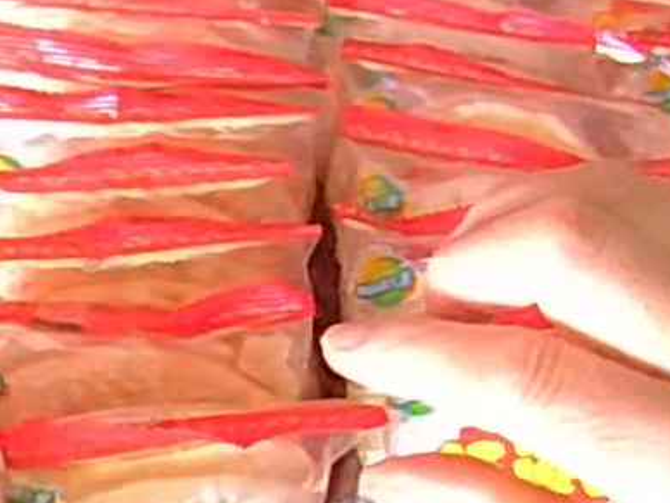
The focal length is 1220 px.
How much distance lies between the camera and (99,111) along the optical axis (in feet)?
1.007

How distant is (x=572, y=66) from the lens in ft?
1.157

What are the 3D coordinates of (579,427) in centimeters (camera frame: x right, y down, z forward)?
(4.4, 3.2, 21.4)

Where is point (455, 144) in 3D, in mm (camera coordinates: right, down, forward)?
(32, -28, 323)

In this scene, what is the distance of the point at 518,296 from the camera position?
226mm

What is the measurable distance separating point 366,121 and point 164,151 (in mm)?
55

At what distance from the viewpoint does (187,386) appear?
0.280 metres

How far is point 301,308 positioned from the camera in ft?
0.899

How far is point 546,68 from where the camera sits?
35.6 cm

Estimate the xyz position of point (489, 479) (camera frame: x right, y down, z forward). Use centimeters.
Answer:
(3.0, 4.5, 23.6)

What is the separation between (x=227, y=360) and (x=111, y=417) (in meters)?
0.044

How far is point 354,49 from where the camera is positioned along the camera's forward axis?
0.337 m

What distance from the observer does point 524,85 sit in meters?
0.333

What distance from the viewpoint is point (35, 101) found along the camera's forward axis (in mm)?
310

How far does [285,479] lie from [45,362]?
0.060 meters
